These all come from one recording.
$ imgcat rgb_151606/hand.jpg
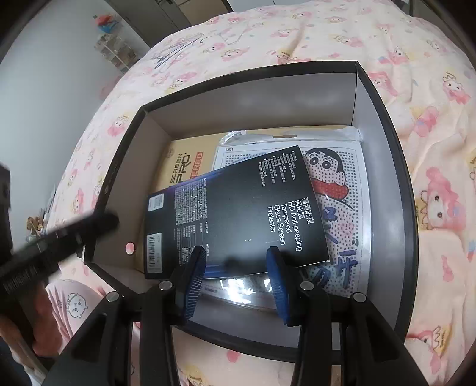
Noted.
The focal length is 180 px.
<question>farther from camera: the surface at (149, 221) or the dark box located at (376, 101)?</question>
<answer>The surface at (149, 221).</answer>
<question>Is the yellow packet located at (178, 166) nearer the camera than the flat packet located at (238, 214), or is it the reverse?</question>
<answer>That would be the flat packet.</answer>
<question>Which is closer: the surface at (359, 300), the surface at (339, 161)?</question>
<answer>Pretty sure it's the surface at (359, 300).</answer>
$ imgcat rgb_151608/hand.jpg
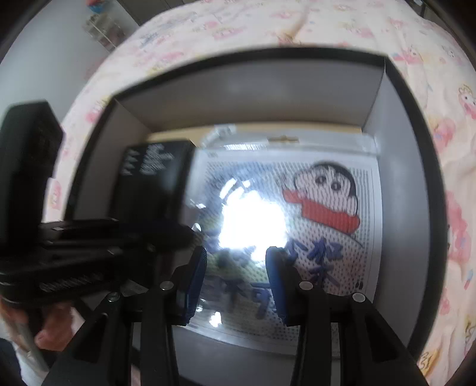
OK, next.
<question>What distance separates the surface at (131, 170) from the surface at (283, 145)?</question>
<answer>Looks like 16.7 cm.</answer>
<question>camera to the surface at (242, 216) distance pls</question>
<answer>That's 14.3 cm.</answer>
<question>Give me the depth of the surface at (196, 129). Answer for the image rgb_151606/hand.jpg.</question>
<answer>The depth is 26.3 cm.</answer>
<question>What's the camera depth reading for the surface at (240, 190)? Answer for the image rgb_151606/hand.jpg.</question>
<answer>I'd say 16.1 cm.</answer>
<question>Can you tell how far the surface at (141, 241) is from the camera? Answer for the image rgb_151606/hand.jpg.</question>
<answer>23.3 cm, roughly.</answer>
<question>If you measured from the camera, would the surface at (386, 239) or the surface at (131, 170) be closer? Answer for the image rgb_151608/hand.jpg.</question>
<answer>The surface at (386, 239) sits closer.</answer>
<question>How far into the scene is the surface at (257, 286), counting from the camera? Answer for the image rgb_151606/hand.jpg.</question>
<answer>15.0 cm from the camera.</answer>
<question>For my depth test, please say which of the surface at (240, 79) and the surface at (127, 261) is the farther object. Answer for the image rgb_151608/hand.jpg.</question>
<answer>It would be the surface at (240, 79).</answer>
